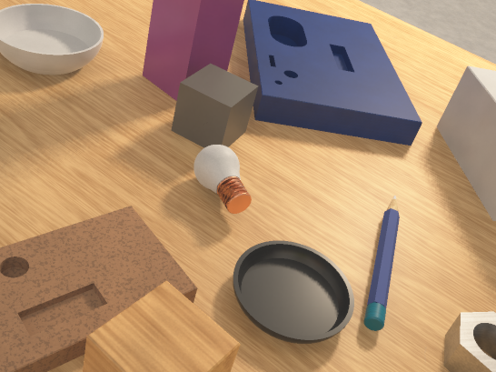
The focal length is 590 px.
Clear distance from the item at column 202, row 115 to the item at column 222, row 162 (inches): 0.7
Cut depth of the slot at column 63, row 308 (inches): 0.2
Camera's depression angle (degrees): 38
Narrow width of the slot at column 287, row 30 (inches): 1.4
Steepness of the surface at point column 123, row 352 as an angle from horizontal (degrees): 0
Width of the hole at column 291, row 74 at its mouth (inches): 0.5
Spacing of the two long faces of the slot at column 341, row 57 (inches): 0.6
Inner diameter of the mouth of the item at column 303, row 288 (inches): 2.5
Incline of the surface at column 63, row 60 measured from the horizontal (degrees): 81
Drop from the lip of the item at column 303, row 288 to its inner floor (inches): 0.3
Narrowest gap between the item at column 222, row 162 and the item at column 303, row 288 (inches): 1.2
